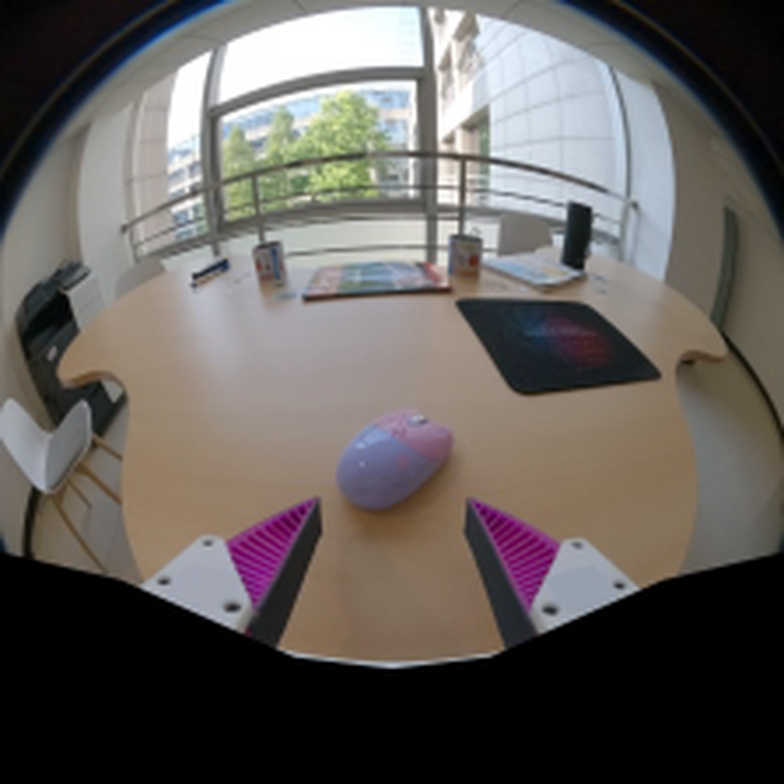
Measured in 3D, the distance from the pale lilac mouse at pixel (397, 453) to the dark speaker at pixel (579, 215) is 86.4 centimetres.
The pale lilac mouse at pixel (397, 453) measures 5.7 centimetres across.
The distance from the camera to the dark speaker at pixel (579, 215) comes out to 63.3 centimetres.
